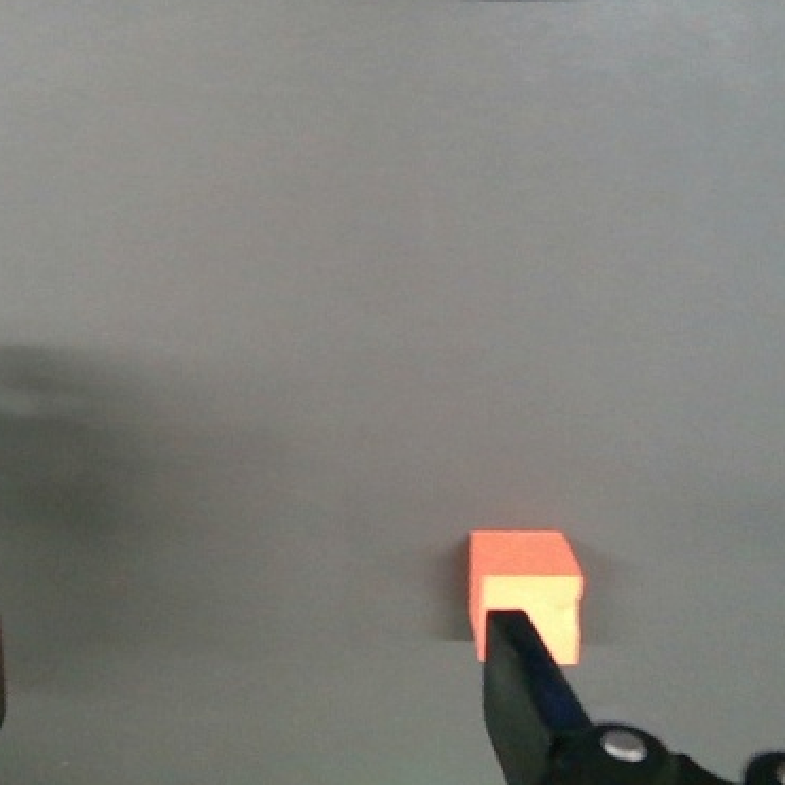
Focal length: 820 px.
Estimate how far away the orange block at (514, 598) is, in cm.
50.2
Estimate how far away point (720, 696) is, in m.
0.58
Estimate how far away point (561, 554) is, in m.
0.53
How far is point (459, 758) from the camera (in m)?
0.61
